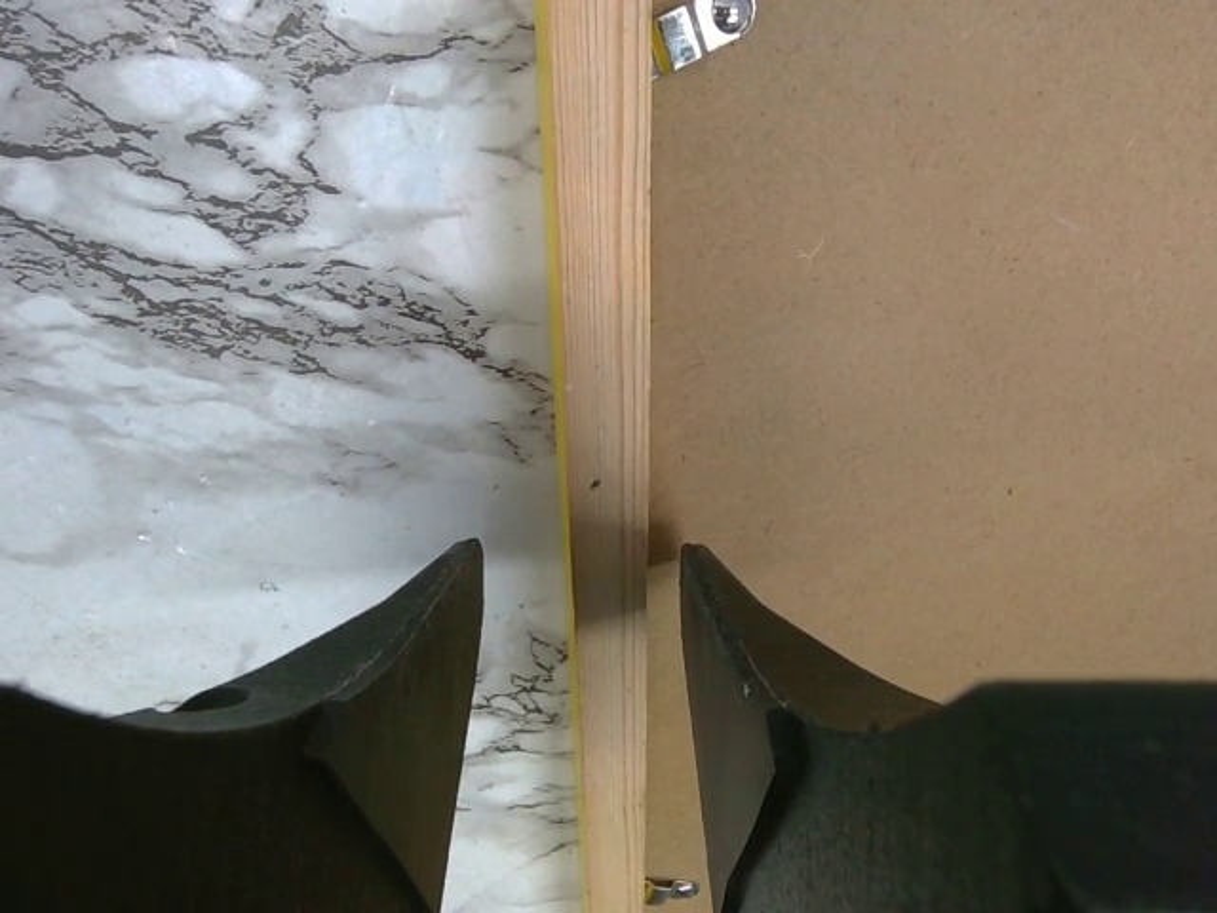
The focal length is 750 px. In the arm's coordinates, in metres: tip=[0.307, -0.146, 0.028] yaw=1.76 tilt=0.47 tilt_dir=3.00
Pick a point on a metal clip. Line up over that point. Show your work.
Metal clip: pixel (698, 27)
Spot straight below the gripper: (581, 560)
Gap right in the picture ≈ 0.020 m
Gap up in the picture ≈ 0.093 m
Picture right, in the arm's axes = (cos(yaw), sin(yaw)) = (cos(1.76), sin(1.76)) = (-0.188, 0.982)
Picture up, in the arm's axes = (-sin(yaw), cos(yaw)) = (-0.982, -0.188)
Move = gap right × picture right + gap up × picture up = 0.020 × (-0.188, 0.982) + 0.093 × (-0.982, -0.188) = (-0.095, 0.002) m
Goal = tip + move = (0.307, -0.146) + (-0.095, 0.002) = (0.212, -0.144) m
Distance to move = √((-0.095)² + 0.002²) = 0.095 m
Lined up before moving (within 0.02 m)? 0.095 ≥ 0.02, so no
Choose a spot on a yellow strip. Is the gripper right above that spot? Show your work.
Yellow strip: pixel (542, 65)
Spot straight below the gripper: (581, 560)
Gap right in the picture ≈ -0.005 m
Gap up in the picture ≈ 0.087 m
Picture right, in the arm's axes = (cos(yaw), sin(yaw)) = (cos(1.76), sin(1.76)) = (-0.188, 0.982)
Picture up, in the arm's axes = (-sin(yaw), cos(yaw)) = (-0.982, -0.188)
Move = gap right × picture right + gap up × picture up = -0.005 × (-0.188, 0.982) + 0.087 × (-0.982, -0.188) = (-0.084, -0.021) m
Goal = tip + move = (0.307, -0.146) + (-0.084, -0.021) = (0.223, -0.167) m
Distance to move = √((-0.084)² + (-0.021)²) = 0.087 m
Lined up (within 0.02 m)? 0.087 ≥ 0.02, so no
